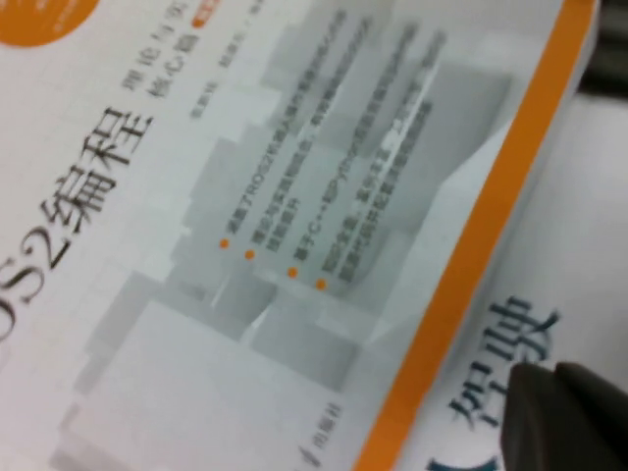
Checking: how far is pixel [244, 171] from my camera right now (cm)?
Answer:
16
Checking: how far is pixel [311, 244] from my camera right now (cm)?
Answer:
15
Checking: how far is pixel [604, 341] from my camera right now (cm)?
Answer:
14
